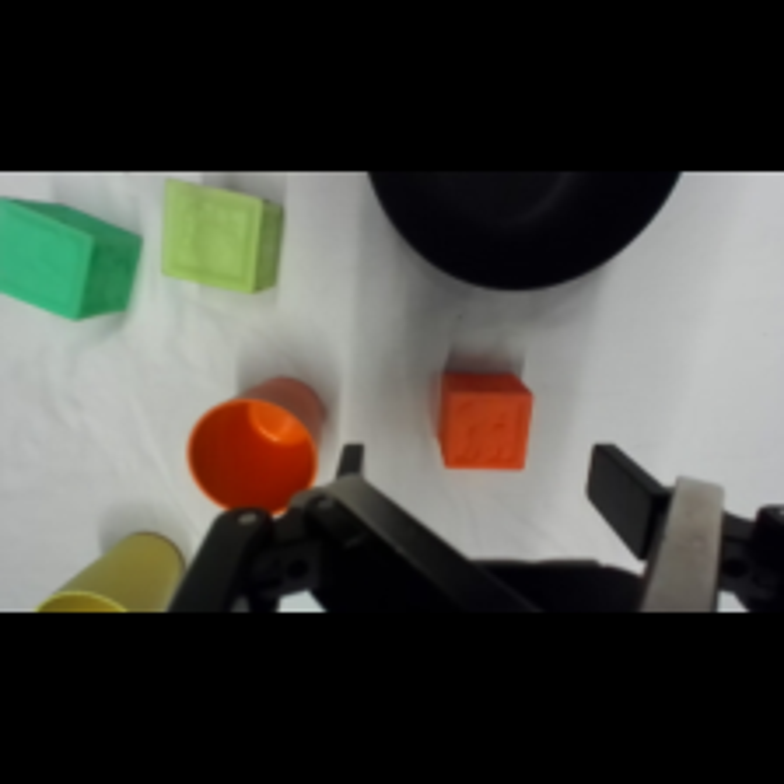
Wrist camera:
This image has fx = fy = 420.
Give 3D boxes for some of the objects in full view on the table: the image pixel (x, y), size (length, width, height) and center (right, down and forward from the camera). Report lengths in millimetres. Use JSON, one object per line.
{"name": "teal green block", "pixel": [222, 239], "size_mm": [58, 54, 50], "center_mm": [-101, -94, 269]}
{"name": "red block", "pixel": [484, 418], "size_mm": [55, 54, 55], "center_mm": [61, 16, 296]}
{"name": "orange cup", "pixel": [260, 449], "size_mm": [79, 75, 77], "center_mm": [-84, 29, 289]}

